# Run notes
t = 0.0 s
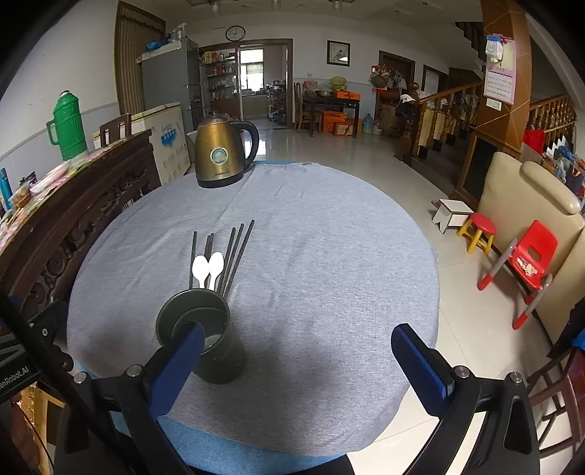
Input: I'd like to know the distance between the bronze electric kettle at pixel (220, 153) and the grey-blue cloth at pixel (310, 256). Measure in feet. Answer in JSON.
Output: {"answer_ft": 1.4}
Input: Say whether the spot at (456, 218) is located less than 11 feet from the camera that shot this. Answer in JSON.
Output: {"answer": true}
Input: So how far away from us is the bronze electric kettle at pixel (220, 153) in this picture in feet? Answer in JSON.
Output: {"answer_ft": 1.9}
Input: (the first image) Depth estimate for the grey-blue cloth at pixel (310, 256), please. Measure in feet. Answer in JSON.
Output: {"answer_ft": 1.3}
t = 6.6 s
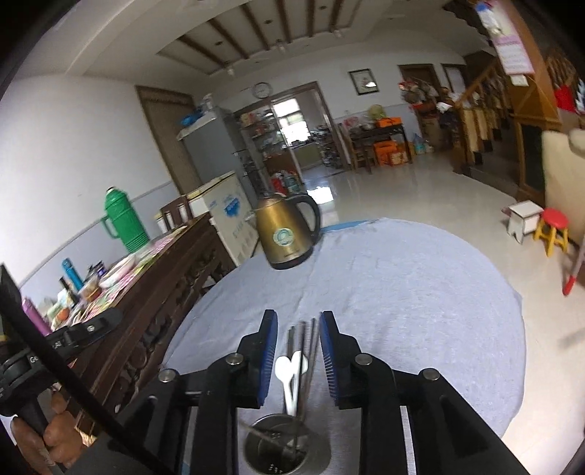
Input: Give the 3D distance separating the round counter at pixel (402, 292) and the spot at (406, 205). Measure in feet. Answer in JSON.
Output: {"answer_ft": 6.6}
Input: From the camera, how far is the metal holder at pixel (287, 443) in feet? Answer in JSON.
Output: {"answer_ft": 0.8}
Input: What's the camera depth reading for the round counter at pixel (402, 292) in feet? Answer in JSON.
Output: {"answer_ft": 1.4}
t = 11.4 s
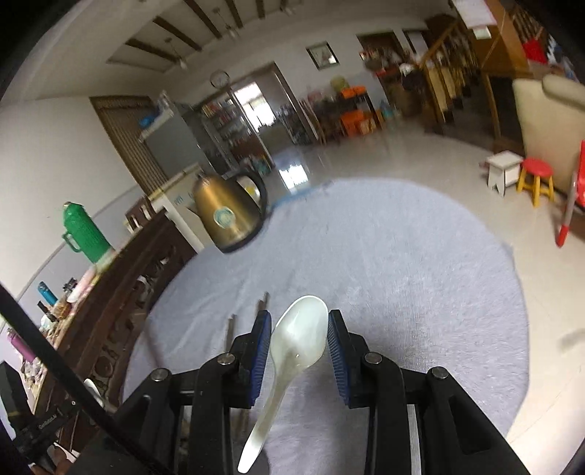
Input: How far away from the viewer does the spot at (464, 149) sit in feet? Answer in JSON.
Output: {"answer_ft": 5.3}
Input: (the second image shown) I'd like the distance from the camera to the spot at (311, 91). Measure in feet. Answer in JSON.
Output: {"answer_ft": 11.8}
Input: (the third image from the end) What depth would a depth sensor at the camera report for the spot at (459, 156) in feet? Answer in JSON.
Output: {"answer_ft": 6.8}
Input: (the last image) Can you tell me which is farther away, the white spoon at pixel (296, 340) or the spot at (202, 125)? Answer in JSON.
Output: {"answer": "spot at (202, 125)"}
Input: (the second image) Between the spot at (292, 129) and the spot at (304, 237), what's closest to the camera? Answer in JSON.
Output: {"answer": "spot at (304, 237)"}
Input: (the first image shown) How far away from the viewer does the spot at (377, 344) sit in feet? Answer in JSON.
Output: {"answer_ft": 0.9}
